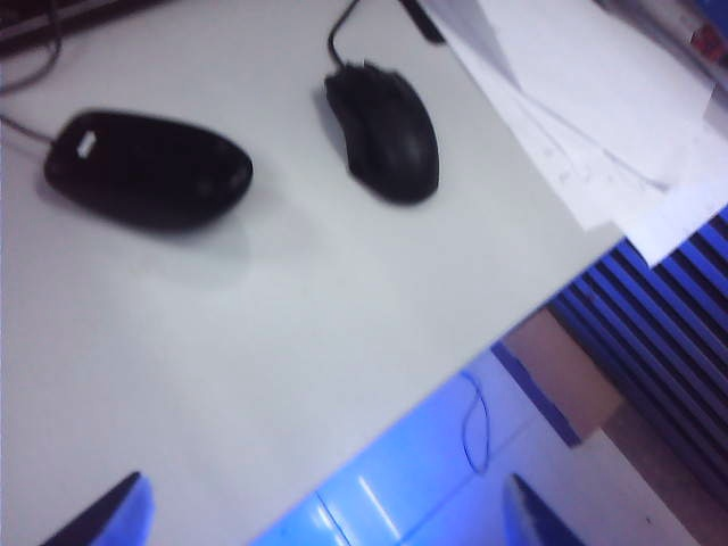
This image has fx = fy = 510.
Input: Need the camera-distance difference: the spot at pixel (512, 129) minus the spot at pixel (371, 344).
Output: ~12 centimetres.
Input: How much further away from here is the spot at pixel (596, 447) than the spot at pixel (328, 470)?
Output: ~89 centimetres.
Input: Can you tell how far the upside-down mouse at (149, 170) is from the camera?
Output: ~27 centimetres.
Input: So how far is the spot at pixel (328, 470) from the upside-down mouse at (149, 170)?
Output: ~18 centimetres.
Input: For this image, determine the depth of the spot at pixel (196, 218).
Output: ~28 centimetres.
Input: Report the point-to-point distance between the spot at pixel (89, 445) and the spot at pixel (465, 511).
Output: ~91 centimetres.
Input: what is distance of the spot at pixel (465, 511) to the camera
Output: ~101 centimetres.
